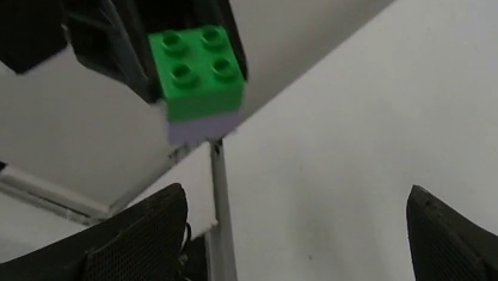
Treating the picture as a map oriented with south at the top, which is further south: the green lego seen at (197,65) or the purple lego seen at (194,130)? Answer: the green lego
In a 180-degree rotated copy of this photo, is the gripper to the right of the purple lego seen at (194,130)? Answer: no
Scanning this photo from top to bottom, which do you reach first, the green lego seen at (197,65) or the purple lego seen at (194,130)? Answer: the green lego
